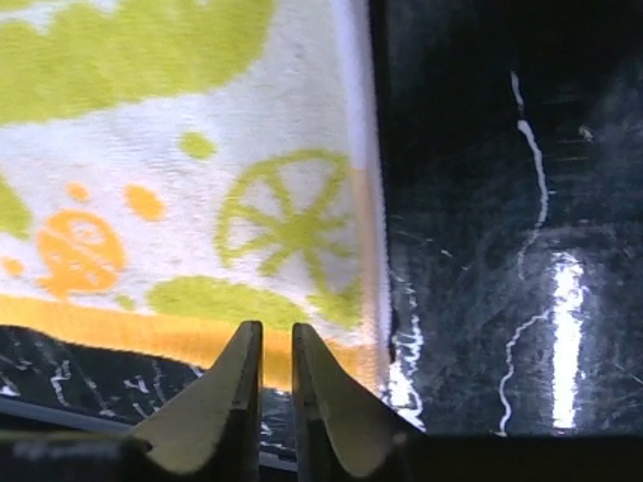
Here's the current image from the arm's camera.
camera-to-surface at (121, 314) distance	19.4 cm
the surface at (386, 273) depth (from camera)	15.1 cm
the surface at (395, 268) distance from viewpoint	15.5 cm
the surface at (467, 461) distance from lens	3.4 cm
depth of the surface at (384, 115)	12.8 cm
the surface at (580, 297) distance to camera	14.2 cm
